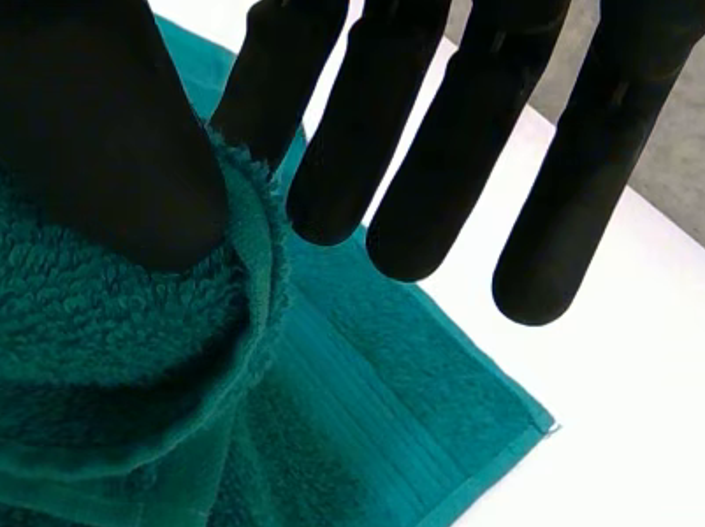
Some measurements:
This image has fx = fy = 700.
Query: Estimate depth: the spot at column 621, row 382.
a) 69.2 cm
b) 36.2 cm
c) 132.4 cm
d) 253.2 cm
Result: b
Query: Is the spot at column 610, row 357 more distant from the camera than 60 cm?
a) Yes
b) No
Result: b
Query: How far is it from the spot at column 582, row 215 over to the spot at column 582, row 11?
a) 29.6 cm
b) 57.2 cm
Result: b
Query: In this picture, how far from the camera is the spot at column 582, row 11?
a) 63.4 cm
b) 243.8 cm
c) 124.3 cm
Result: a
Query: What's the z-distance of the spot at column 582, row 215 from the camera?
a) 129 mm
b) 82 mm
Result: a
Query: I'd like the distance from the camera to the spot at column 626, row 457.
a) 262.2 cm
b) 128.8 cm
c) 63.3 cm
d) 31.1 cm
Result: d
